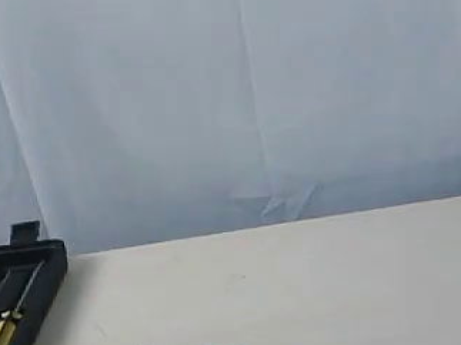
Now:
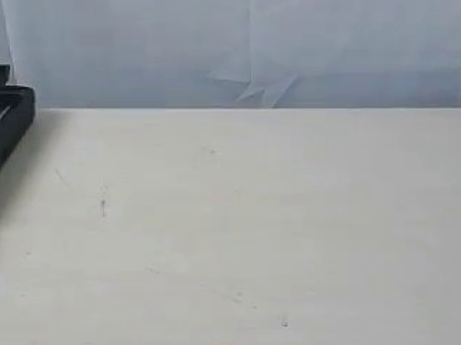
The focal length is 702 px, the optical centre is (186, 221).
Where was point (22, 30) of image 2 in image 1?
[46, 184]
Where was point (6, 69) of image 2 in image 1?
[36, 225]
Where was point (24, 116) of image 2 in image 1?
[58, 269]
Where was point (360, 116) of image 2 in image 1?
[385, 217]
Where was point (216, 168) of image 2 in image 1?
[250, 296]
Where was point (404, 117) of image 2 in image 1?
[430, 212]
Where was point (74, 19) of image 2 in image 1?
[94, 166]
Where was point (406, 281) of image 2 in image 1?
out of view
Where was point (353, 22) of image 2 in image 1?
[361, 126]
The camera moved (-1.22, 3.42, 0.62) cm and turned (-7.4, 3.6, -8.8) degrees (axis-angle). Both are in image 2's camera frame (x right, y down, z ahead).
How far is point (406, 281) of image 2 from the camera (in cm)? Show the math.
Same point in image 1: out of view, so can't triangulate
Depth by eye ≈ 44.6 cm
